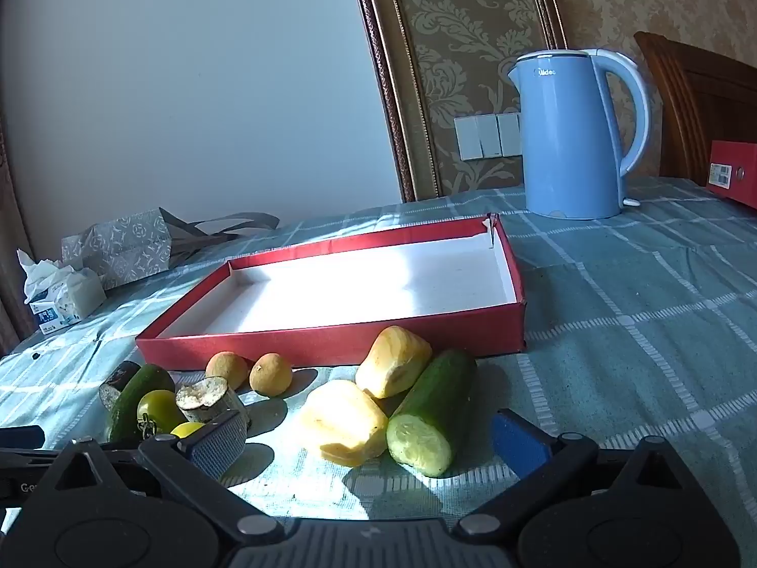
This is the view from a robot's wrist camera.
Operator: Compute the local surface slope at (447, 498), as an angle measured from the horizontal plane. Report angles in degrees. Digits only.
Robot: 0
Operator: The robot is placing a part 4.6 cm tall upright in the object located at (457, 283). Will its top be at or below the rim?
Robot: No.
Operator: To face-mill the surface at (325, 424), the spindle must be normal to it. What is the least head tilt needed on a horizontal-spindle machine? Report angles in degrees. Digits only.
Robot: 74
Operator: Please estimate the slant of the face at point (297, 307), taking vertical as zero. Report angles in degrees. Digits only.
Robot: 87
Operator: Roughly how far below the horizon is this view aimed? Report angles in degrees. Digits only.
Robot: 23
